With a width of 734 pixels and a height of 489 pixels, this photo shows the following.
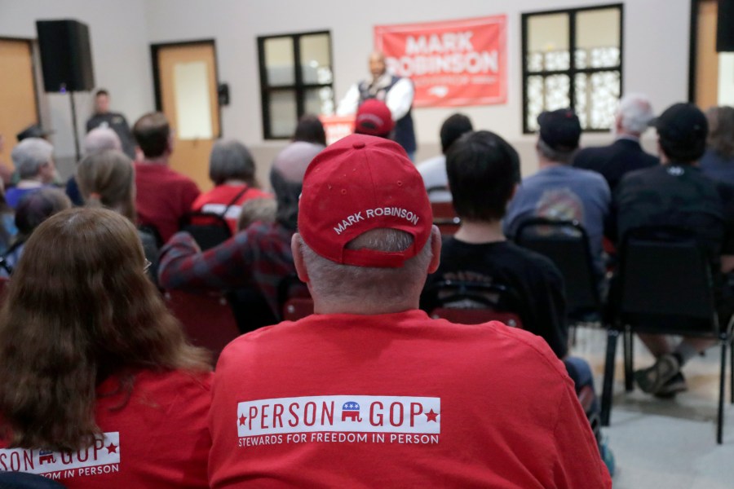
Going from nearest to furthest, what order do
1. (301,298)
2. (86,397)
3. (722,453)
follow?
(86,397) → (301,298) → (722,453)

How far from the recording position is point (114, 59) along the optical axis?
30.9 ft

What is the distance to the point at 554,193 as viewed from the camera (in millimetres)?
3158

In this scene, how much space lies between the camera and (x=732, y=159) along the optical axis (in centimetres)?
373

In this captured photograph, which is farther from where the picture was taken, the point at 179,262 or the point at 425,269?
the point at 179,262

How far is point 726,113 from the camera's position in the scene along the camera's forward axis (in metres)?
3.72

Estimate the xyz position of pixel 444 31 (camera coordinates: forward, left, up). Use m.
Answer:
(8.28, -0.83, 2.28)

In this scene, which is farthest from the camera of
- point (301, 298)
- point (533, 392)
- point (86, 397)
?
point (301, 298)

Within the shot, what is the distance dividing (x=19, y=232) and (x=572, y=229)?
2.01 meters

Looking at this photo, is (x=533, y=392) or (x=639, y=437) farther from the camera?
(x=639, y=437)

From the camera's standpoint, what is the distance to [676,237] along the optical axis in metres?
2.82

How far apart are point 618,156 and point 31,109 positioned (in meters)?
6.64

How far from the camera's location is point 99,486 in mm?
1137

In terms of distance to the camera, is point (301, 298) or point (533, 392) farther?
point (301, 298)

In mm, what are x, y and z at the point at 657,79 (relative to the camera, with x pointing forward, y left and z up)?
(7473, -2810, 1596)

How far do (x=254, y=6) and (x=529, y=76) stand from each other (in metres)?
3.43

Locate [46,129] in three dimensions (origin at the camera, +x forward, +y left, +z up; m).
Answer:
(8.45, 3.50, 1.25)

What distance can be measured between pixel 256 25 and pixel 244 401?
8790 millimetres

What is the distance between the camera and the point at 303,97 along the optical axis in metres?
9.11

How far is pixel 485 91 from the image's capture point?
8219 mm

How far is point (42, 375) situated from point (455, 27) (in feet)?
25.0

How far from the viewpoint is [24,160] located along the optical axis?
404cm

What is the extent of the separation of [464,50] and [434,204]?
15.3 feet
